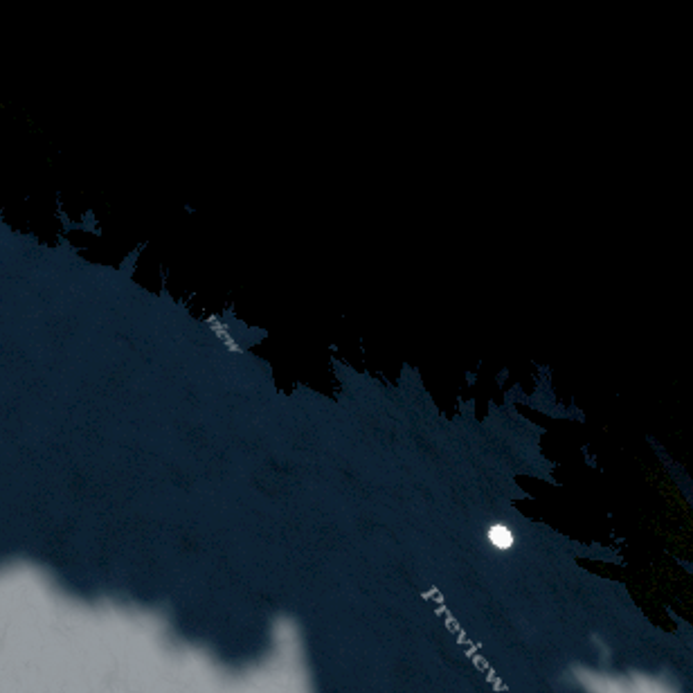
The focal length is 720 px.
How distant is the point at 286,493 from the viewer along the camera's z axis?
158 inches

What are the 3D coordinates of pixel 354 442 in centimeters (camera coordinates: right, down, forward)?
(3, 64, 467)

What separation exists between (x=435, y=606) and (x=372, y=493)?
76 centimetres

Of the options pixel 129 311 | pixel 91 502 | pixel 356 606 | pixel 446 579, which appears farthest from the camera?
pixel 129 311

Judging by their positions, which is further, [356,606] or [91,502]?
[356,606]

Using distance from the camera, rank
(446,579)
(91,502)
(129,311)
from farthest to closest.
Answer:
(129,311) → (446,579) → (91,502)

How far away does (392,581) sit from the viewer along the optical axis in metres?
3.91

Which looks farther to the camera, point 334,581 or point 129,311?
point 129,311

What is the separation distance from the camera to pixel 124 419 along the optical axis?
12.6 feet

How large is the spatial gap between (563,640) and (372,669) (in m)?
1.39

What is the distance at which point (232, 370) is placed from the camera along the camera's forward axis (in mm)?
4595

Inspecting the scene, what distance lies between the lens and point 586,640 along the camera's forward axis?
4.32 metres

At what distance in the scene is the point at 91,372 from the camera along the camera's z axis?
3975mm

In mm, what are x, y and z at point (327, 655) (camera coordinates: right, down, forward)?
(-99, 1499, 3354)

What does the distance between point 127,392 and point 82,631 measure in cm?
148

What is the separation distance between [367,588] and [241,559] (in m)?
0.73

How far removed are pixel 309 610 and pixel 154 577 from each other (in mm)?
802

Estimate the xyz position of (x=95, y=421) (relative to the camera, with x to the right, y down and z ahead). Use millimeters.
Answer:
(-1356, 418, 3721)

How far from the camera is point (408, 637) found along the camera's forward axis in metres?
3.67

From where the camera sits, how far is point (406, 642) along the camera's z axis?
3638mm

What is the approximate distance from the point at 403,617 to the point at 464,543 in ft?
2.70

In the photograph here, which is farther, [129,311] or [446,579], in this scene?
[129,311]

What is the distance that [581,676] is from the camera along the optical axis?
4.08 m
